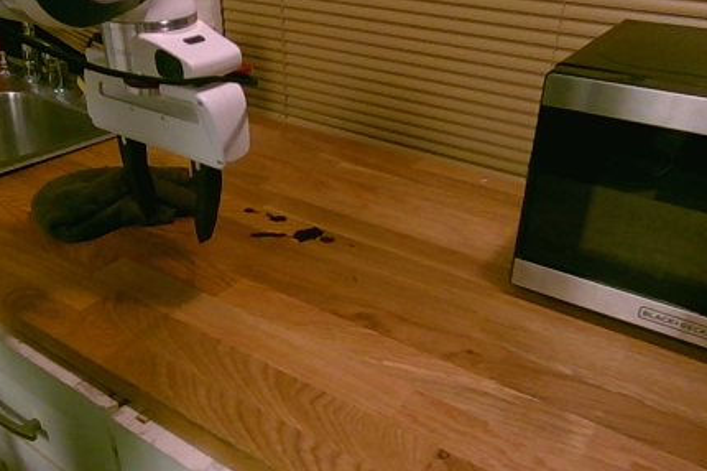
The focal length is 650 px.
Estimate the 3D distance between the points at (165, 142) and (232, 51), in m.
0.11
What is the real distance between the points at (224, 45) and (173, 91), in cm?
6.0
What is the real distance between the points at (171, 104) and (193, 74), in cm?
6.3
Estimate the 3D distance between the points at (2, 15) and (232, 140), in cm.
20.7
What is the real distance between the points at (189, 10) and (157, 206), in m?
0.22
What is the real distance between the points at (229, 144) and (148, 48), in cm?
10.4
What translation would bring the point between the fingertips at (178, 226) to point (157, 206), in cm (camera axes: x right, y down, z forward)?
-2.8, -2.3, 2.1
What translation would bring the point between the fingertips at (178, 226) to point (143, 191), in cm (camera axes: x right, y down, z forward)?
-3.7, -3.7, 0.0
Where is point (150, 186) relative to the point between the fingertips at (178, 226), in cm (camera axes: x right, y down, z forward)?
-3.1, -4.3, 0.5
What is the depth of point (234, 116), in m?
0.58
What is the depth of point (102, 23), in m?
0.57
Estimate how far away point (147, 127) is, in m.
0.63
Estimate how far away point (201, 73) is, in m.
0.55
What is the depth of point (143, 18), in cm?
56.0
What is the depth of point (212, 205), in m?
0.66
